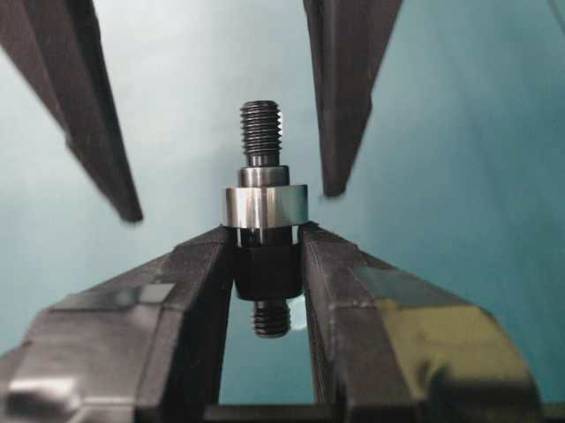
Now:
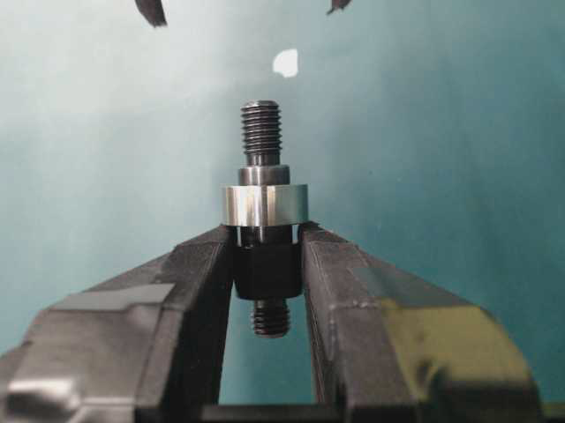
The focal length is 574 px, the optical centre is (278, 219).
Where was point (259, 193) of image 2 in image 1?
moved
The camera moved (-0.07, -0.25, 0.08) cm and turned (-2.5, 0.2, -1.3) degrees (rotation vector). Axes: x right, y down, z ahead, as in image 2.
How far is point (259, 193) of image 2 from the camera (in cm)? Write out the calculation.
In image 1: it moved, so can't triangulate
Depth by eye ≈ 14.9 cm
